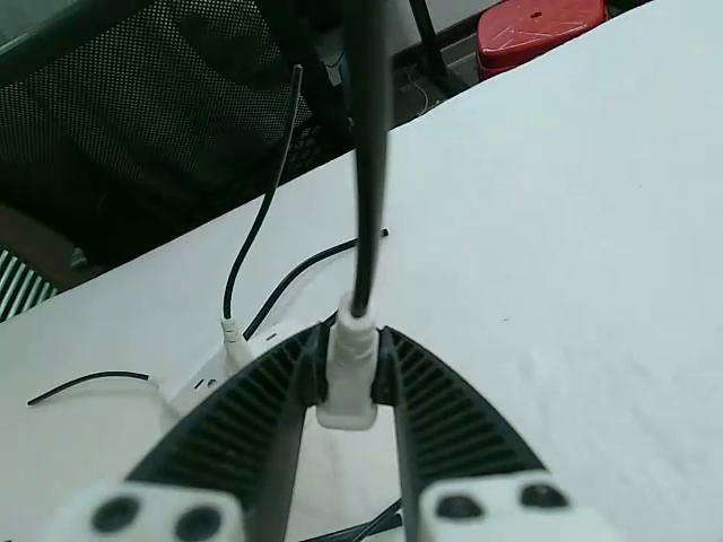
Which of point (702, 477) or point (366, 448) is the shorter distance from the camera? Format: JSON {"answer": "point (702, 477)"}
Is point (225, 243) nearer to the point the photo was taken from than point (276, 102)? Format: JSON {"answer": true}
Please estimate how far point (702, 477) lies from point (625, 320). (Unit: centimetres) Roughly is fine. Format: JSON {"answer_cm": 8}
